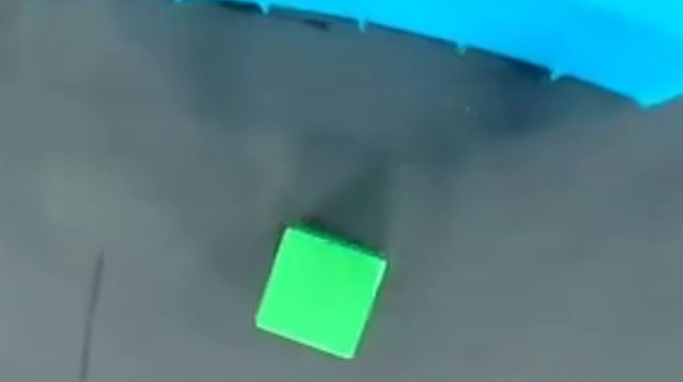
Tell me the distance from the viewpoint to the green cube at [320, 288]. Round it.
The estimated depth of the green cube at [320, 288] from the camera is 0.14m.

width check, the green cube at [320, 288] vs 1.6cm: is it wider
Yes.

